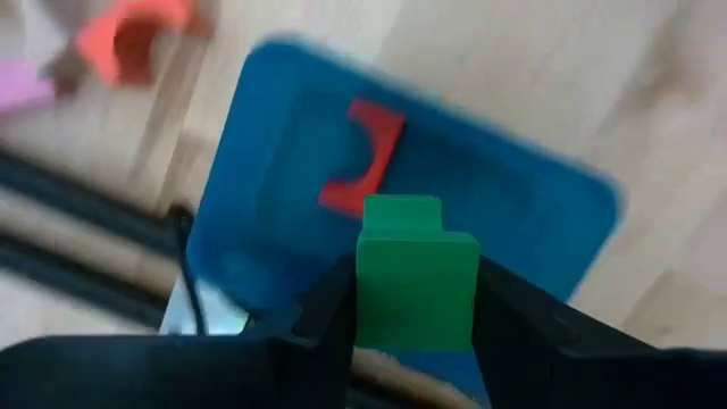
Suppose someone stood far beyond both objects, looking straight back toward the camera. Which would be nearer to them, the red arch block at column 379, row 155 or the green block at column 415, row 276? The red arch block
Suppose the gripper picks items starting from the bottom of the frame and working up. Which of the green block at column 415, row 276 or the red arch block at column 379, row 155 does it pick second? The red arch block
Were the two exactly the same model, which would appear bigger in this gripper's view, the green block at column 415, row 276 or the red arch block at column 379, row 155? The green block
